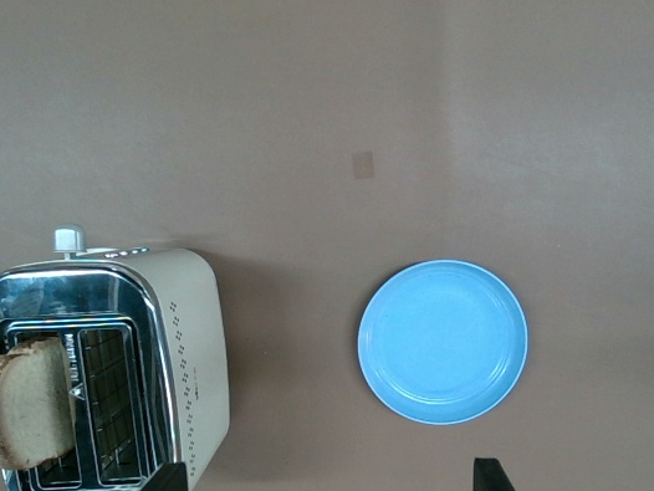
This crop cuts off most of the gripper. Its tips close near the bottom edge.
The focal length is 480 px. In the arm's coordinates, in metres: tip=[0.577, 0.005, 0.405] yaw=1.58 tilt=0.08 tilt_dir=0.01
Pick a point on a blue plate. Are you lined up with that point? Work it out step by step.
Blue plate: pixel (442, 337)
Spot straight below the gripper: (355, 281)
Offset right in the image ≈ 0.101 m
Offset up in the image ≈ -0.068 m
Image right, in the arm's axes = (cos(yaw), sin(yaw)) = (cos(1.58), sin(1.58)) = (-0.009, 1.000)
Image up, in the arm's axes = (-sin(yaw), cos(yaw)) = (-1.000, -0.009)
Move = offset right × image right + offset up × image up = 0.101 × (-0.009, 1.000) + (-0.068) × (-1.000, -0.009) = (0.067, 0.102) m
Goal = tip + move = (0.577, 0.005) + (0.067, 0.102) = (0.644, 0.107) m
Distance to move = √(0.067² + 0.102²) = 0.122 m
Lined up (within 0.02 m)? 0.122 ≥ 0.02, so no
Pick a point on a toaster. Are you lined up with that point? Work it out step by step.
Toaster: pixel (134, 316)
Spot straight below the gripper: (355, 281)
Offset right in the image ≈ -0.177 m
Offset up in the image ≈ 0.004 m
Image right, in the arm's axes = (cos(yaw), sin(yaw)) = (cos(1.58), sin(1.58)) = (-0.009, 1.000)
Image up, in the arm's axes = (-sin(yaw), cos(yaw)) = (-1.000, -0.009)
Move = offset right × image right + offset up × image up = -0.177 × (-0.009, 1.000) + 0.004 × (-1.000, -0.009) = (-0.002, -0.177) m
Goal = tip + move = (0.577, 0.005) + (-0.002, -0.177) = (0.575, -0.172) m
Distance to move = √((-0.002)² + (-0.177)²) = 0.177 m
Lined up (within 0.02 m)? 0.177 ≥ 0.02, so no
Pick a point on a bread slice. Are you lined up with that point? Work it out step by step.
Bread slice: pixel (25, 419)
Spot straight below the gripper: (355, 281)
Offset right in the image ≈ -0.260 m
Offset up in the image ≈ -0.074 m
Image right, in the arm's axes = (cos(yaw), sin(yaw)) = (cos(1.58), sin(1.58)) = (-0.009, 1.000)
Image up, in the arm's axes = (-sin(yaw), cos(yaw)) = (-1.000, -0.009)
Move = offset right × image right + offset up × image up = -0.260 × (-0.009, 1.000) + (-0.074) × (-1.000, -0.009) = (0.076, -0.259) m
Goal = tip + move = (0.577, 0.005) + (0.076, -0.259) = (0.653, -0.254) m
Distance to move = √(0.076² + (-0.259)²) = 0.270 m
Lined up (within 0.02 m)? 0.270 ≥ 0.02, so no
